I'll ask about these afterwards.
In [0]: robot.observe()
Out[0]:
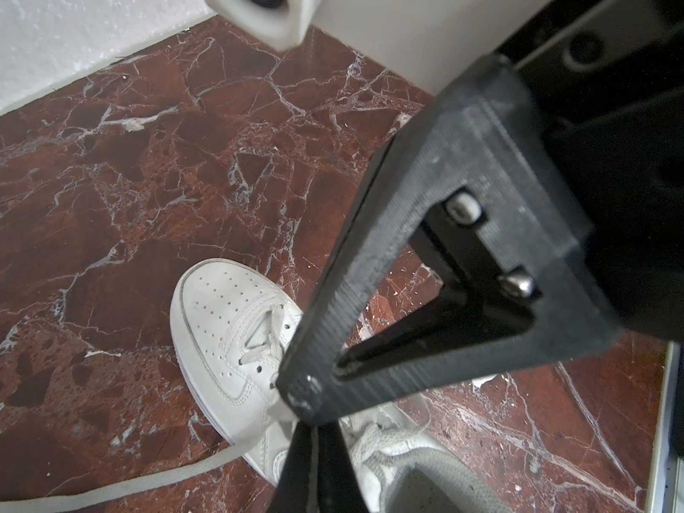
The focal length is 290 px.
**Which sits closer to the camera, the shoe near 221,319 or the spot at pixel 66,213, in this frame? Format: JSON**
{"answer": "shoe near 221,319"}

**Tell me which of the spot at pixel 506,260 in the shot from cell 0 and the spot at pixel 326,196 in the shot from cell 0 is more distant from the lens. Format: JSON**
{"answer": "spot at pixel 326,196 in the shot from cell 0"}

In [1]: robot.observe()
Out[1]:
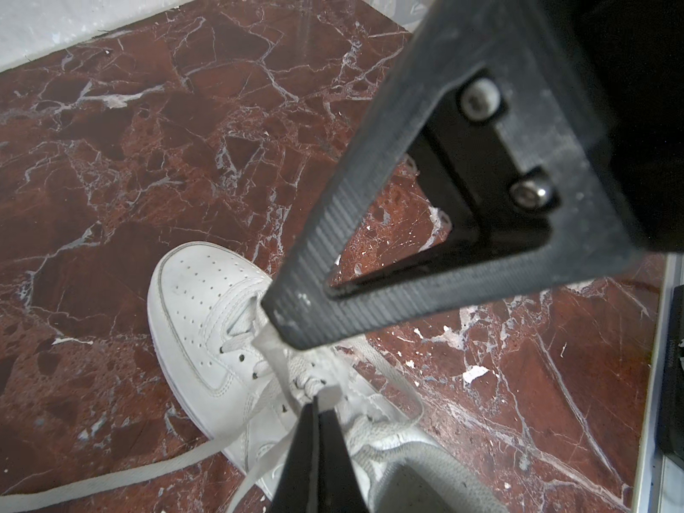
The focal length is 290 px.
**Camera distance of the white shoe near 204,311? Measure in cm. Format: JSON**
{"answer_cm": 18.0}

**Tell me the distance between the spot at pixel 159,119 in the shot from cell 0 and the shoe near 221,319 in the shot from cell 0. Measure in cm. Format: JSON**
{"answer_cm": 27.3}

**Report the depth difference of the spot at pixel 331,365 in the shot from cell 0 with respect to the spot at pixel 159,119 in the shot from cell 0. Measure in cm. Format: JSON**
{"answer_cm": -25.4}

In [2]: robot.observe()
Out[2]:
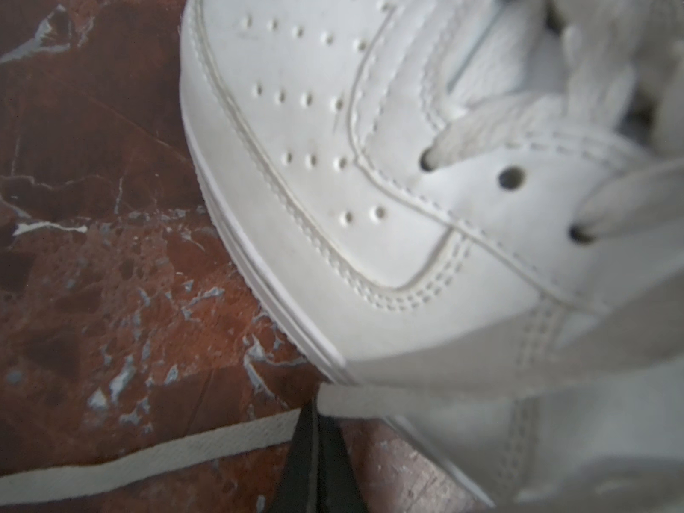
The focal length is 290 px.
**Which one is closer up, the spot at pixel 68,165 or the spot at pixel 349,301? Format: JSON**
{"answer": "spot at pixel 349,301"}

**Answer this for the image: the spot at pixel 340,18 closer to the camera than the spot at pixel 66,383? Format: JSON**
{"answer": true}

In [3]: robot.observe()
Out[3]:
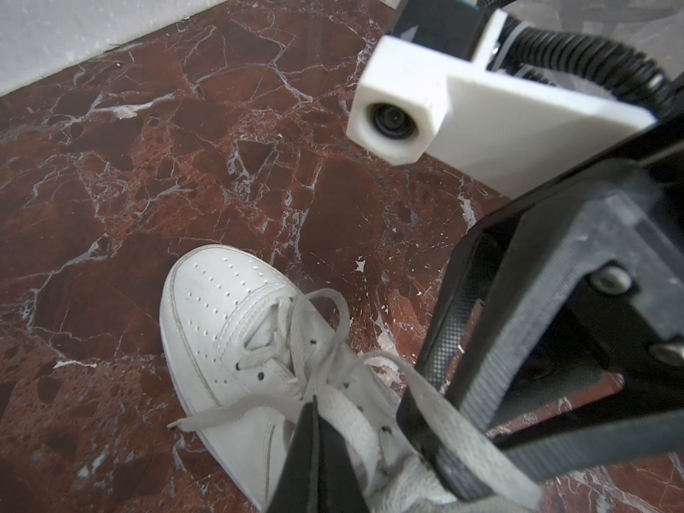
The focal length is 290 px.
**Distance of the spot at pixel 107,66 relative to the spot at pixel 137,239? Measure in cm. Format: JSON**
{"answer_cm": 23.7}

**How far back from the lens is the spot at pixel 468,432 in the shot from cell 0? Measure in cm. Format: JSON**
{"answer_cm": 25.7}

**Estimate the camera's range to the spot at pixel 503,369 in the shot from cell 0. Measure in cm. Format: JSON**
{"answer_cm": 7.5}

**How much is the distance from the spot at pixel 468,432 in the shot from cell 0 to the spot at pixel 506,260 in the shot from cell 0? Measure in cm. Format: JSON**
{"answer_cm": 24.5}

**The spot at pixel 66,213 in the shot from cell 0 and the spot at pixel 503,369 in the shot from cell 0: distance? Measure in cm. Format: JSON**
{"answer_cm": 36.7}

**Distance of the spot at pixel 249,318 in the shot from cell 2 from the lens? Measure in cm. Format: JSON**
{"answer_cm": 10.4}

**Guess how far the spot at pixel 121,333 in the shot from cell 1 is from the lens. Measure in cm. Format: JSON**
{"answer_cm": 21.3}

